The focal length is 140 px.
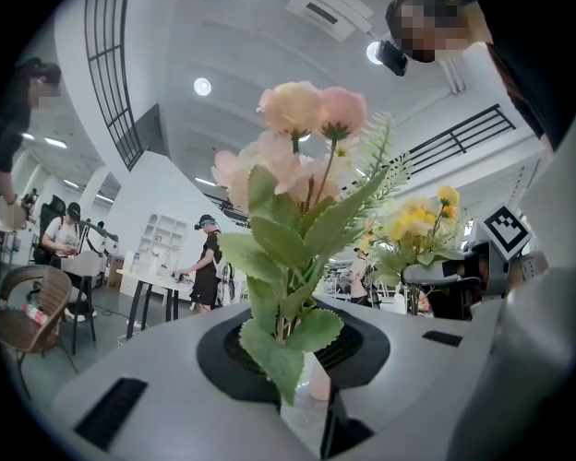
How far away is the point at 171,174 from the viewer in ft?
9.364

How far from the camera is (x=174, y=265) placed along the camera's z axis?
2.592 m

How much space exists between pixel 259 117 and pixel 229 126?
1220 mm

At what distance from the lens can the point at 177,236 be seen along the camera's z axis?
2759mm

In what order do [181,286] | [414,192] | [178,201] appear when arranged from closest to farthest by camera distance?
[181,286] → [414,192] → [178,201]

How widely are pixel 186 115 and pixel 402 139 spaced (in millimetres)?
6975

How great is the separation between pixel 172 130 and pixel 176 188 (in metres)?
2.602

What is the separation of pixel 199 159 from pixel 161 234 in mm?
4615

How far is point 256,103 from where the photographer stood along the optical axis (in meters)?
3.605

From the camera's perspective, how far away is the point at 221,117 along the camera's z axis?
3873mm

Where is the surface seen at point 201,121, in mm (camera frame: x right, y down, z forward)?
(-3143, -3983, 3808)

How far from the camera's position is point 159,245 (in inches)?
96.01

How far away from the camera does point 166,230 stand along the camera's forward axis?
2615mm

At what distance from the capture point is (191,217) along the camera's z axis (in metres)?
3.043

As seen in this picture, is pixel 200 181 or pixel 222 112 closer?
pixel 222 112

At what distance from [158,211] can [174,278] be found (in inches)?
99.54

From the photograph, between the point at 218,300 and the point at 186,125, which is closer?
the point at 218,300

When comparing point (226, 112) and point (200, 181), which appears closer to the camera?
point (226, 112)

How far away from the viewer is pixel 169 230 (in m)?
2.655

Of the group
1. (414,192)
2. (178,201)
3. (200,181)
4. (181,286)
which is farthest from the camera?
(200,181)

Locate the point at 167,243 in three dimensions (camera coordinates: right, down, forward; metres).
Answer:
(-2.719, 0.308, 2.576)

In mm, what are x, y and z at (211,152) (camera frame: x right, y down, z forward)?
(-3350, -3432, 5220)

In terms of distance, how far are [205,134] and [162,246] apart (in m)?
4.587
